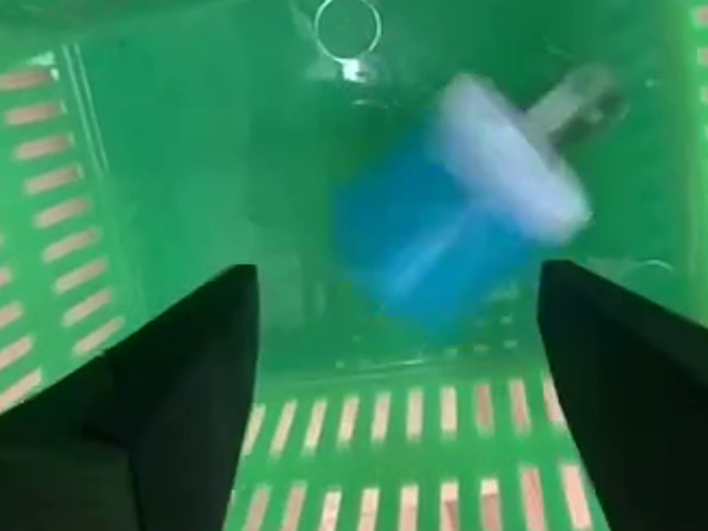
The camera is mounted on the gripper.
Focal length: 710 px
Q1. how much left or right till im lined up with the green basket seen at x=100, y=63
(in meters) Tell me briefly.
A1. Probably 0.064 meters left.

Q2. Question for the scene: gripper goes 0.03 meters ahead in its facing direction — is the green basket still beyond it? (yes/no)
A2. yes

